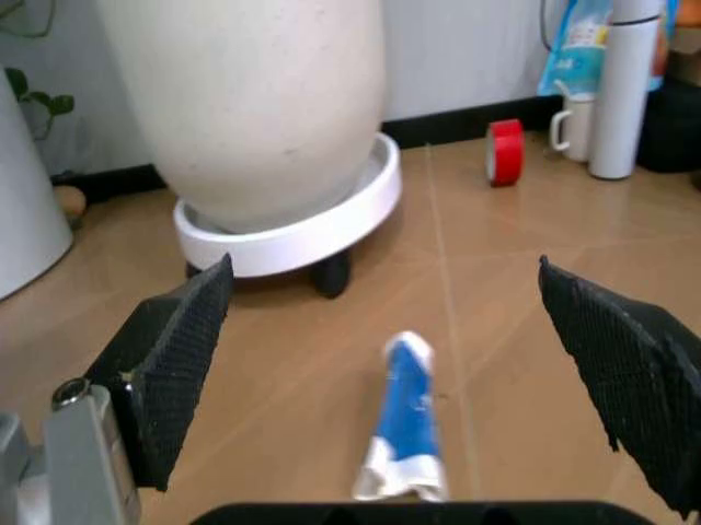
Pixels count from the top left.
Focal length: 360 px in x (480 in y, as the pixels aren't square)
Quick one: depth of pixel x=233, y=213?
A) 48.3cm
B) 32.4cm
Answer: A
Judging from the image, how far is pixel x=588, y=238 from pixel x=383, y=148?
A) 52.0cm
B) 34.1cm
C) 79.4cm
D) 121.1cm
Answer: B
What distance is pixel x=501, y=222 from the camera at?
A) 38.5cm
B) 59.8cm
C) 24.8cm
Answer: B
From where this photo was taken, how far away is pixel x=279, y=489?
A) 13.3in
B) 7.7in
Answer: A
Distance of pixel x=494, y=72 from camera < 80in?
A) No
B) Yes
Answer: B
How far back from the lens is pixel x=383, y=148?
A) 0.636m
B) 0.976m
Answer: A
